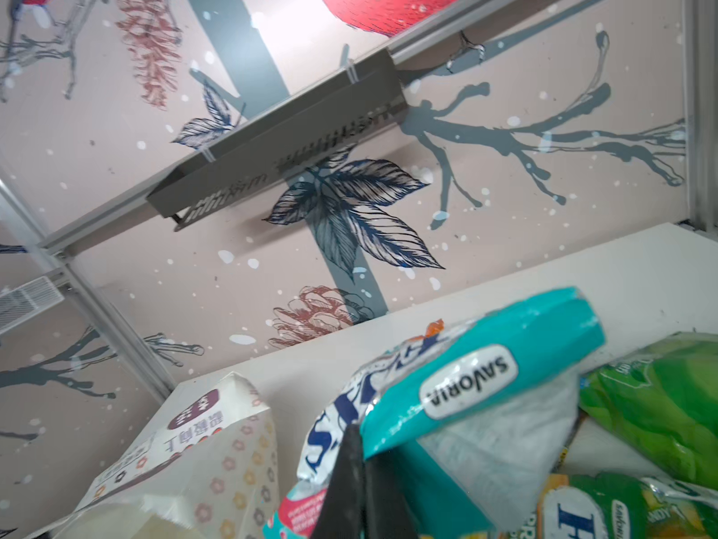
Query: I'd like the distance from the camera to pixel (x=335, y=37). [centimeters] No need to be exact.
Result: 48 centimetres
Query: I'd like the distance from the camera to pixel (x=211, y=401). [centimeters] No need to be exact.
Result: 43 centimetres
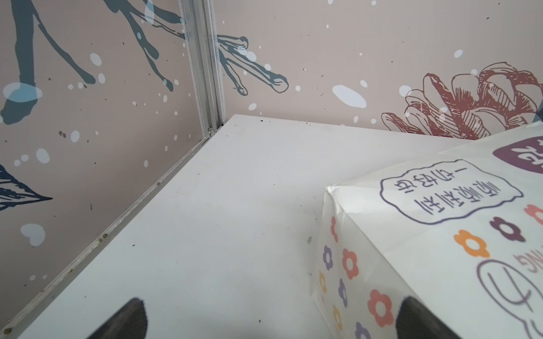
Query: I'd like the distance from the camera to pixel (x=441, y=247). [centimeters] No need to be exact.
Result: 12 centimetres
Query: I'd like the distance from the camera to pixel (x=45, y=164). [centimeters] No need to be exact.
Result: 27 centimetres
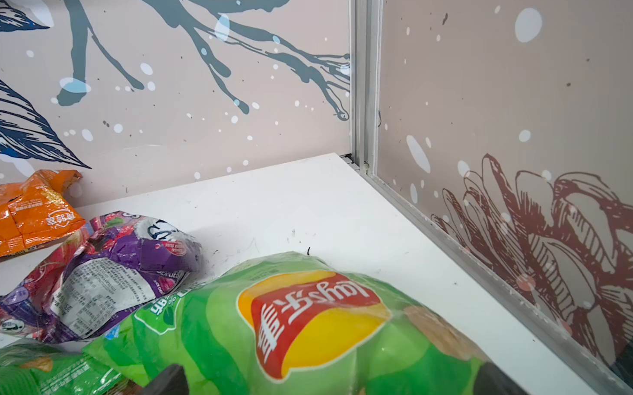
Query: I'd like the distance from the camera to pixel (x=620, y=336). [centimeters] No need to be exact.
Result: 22 centimetres
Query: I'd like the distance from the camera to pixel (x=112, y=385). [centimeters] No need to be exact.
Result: 18 centimetres
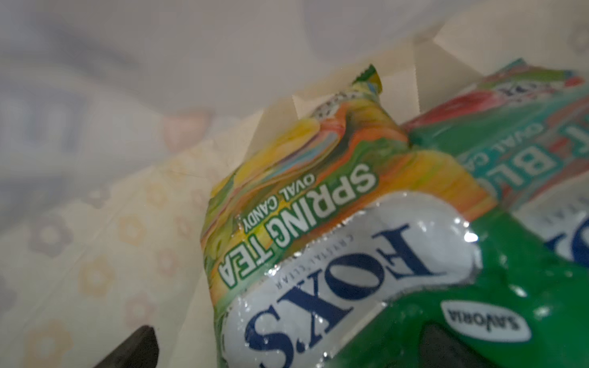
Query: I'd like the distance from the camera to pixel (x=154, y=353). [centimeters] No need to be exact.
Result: 9 centimetres
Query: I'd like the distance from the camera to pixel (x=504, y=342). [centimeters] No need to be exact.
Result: 8 centimetres
